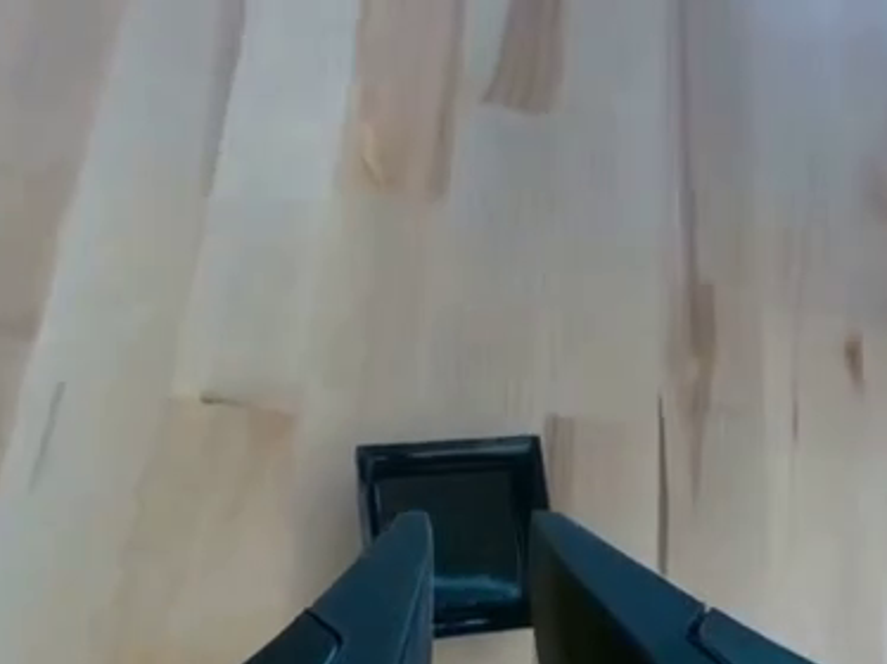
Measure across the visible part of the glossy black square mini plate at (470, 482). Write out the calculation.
True size ~ 5.9 cm
Edge pixels: (449, 443), (461, 634)
Apparent size = sqrt((461 - 449)**2 + (634 - 443)**2) = 191 px
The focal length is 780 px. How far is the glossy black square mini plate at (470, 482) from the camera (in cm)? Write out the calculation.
Depth = focal length * true size / apparent size = 780 * 5.9 / 191 = 24.1 cm
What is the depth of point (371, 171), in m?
0.294
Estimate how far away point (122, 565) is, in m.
0.239
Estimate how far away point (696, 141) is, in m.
0.325
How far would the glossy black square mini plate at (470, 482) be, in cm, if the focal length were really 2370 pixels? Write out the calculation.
Depth = focal length * true size / apparent size = 2370 * 5.9 / 191 = 73.2 cm
